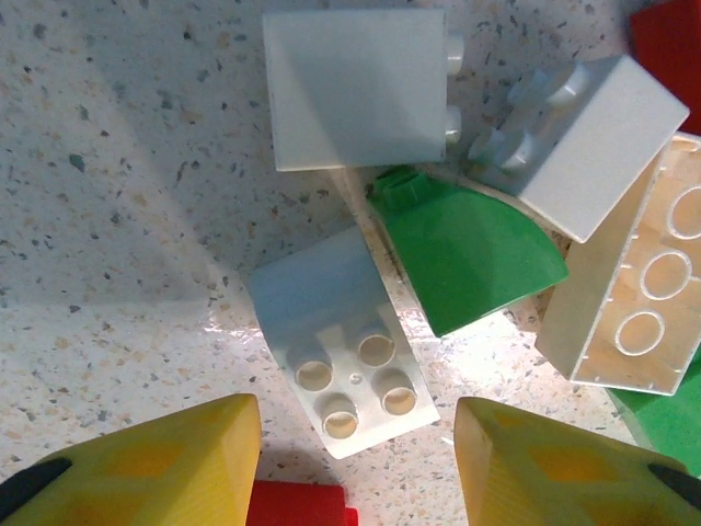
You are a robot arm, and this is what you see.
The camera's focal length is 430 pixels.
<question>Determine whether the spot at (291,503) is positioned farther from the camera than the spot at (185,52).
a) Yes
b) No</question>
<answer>a) Yes</answer>
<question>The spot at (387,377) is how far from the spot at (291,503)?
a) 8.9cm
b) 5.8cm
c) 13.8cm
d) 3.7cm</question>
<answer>b) 5.8cm</answer>
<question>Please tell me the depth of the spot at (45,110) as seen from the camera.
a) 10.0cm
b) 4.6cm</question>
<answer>a) 10.0cm</answer>
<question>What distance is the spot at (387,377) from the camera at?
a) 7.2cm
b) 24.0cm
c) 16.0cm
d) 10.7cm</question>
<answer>d) 10.7cm</answer>
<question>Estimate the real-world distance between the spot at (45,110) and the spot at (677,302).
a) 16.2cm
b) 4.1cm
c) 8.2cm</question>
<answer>a) 16.2cm</answer>
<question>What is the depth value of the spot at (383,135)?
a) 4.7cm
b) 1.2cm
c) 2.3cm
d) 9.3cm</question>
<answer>d) 9.3cm</answer>
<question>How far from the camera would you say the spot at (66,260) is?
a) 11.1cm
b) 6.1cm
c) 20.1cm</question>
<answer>a) 11.1cm</answer>
